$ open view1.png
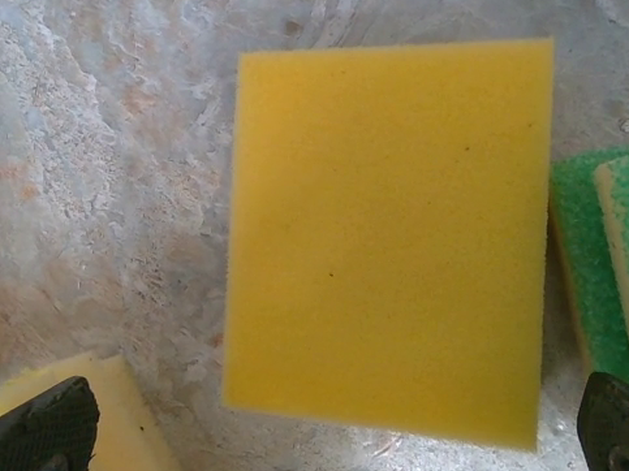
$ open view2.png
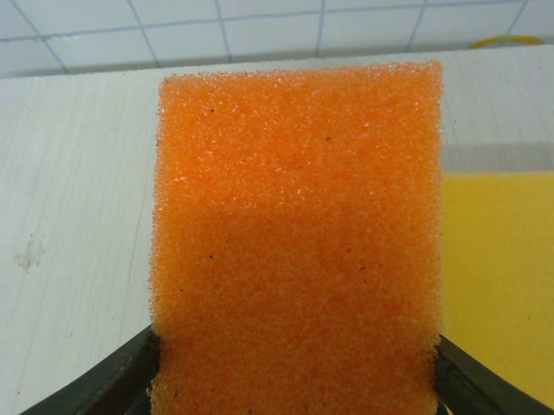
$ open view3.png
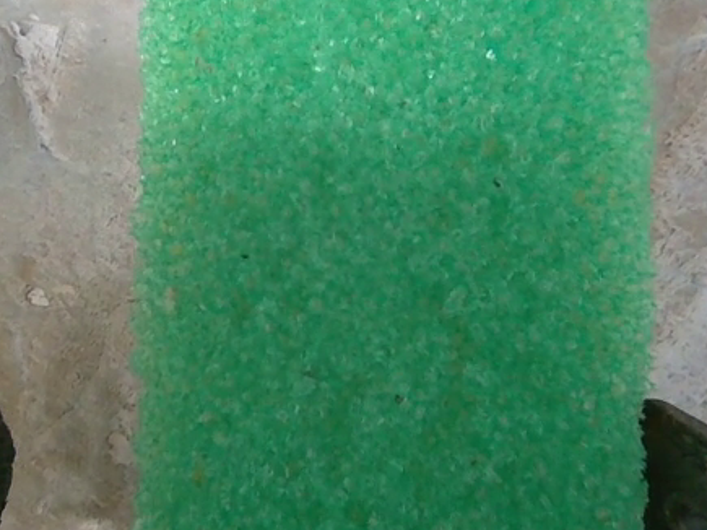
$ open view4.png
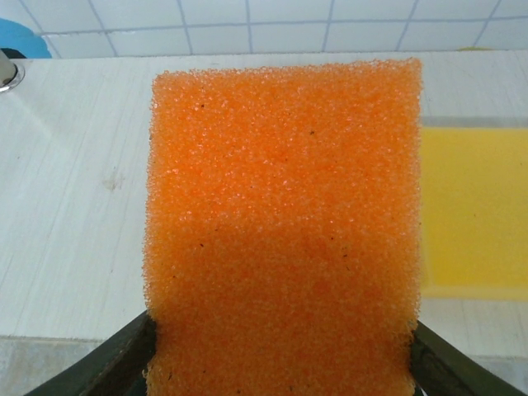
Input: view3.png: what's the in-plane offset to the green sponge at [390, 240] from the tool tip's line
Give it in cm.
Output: right by 1.1; up by 2.5
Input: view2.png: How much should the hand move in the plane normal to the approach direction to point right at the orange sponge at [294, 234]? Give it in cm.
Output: right by 0.1; up by 3.5
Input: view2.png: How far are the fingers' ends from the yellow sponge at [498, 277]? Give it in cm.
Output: 7.4
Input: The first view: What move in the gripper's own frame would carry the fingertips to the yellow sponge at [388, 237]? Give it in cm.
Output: right by 1.1; up by 2.1; forward by 2.7
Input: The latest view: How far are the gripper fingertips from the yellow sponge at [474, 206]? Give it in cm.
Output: 11.8
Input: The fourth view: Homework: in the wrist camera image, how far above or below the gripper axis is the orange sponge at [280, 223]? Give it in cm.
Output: up by 3.5
